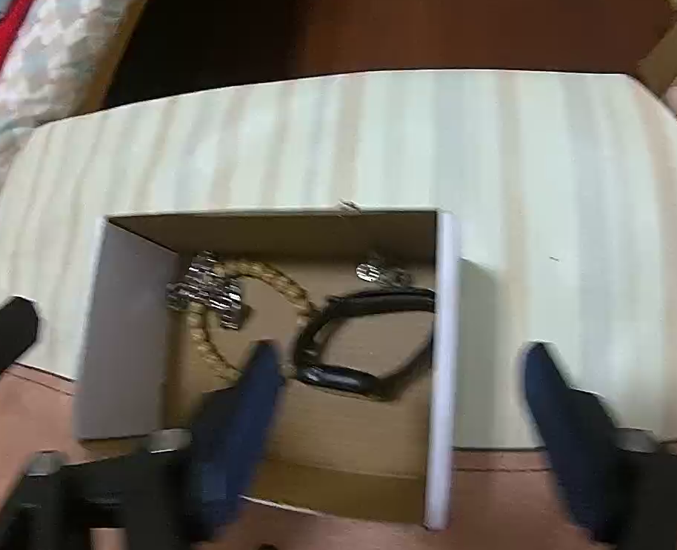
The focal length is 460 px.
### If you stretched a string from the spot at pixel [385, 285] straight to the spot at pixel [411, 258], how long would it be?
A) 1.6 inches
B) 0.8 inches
B)

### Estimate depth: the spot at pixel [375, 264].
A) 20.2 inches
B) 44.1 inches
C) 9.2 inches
C)

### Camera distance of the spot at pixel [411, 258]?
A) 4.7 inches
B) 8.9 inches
B)

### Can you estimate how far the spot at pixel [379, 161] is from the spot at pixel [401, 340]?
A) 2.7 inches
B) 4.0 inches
B)

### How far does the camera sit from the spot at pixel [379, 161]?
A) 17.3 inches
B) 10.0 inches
B)

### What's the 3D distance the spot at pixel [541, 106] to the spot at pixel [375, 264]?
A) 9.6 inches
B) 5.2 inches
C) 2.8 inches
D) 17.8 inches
B)

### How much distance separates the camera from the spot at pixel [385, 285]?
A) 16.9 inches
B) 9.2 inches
B)

